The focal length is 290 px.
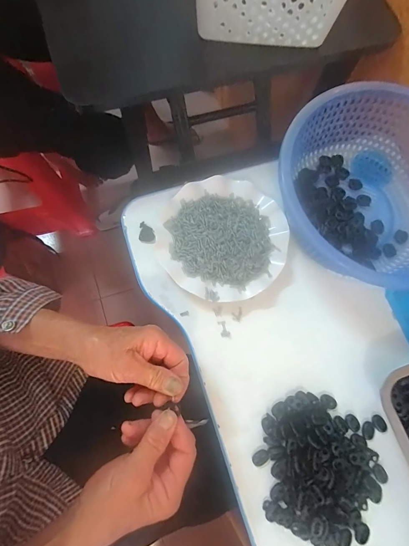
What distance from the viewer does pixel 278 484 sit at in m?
0.36

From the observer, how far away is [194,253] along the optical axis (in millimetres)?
401

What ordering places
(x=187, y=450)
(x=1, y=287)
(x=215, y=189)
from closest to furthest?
(x=187, y=450)
(x=1, y=287)
(x=215, y=189)

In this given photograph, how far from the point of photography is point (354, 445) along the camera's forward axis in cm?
36.8

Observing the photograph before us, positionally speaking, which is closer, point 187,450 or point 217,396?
point 187,450

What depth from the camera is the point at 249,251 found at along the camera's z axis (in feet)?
1.28

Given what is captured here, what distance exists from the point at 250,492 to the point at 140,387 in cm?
19.5

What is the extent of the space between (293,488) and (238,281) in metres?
0.26

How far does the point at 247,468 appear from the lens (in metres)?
0.36

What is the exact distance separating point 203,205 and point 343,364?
298 mm

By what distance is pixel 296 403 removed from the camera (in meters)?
0.38

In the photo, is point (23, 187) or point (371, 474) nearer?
point (371, 474)

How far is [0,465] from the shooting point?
11.53 inches

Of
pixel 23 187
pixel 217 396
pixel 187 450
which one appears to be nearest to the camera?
pixel 187 450

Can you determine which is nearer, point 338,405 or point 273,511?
point 273,511

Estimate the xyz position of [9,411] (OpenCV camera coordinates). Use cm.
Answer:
(-24.0, 17.1, 35.8)

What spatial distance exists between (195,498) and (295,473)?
0.19 metres

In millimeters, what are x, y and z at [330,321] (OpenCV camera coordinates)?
(183, 70, 420)

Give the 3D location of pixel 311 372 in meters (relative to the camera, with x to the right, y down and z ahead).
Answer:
(0.148, 0.137, 0.399)

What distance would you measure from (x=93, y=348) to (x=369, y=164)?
0.51m

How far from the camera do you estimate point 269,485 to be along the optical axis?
0.36 meters

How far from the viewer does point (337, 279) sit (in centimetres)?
43.0

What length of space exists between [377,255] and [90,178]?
0.89 metres
